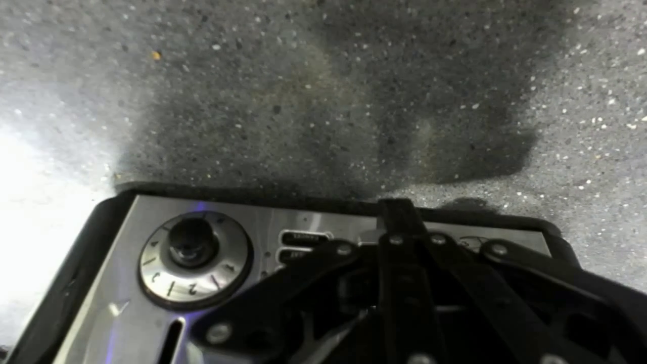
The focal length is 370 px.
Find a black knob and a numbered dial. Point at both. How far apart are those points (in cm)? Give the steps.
Black knob: pixel (192, 238), depth: about 16.0 cm
Numbered dial: pixel (180, 283), depth: about 15.7 cm
Offset in the image plane: about 1.9 cm
Depth offset = 16.0 - 15.7 = 0.3 cm
Distance = sqrt(offset in the image plane^2 + depth offset^2) = sqrt(1.9^2 + 0.3^2) = 1.9 cm
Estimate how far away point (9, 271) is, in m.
0.30
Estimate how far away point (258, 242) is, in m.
0.18
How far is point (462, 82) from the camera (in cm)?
15.3
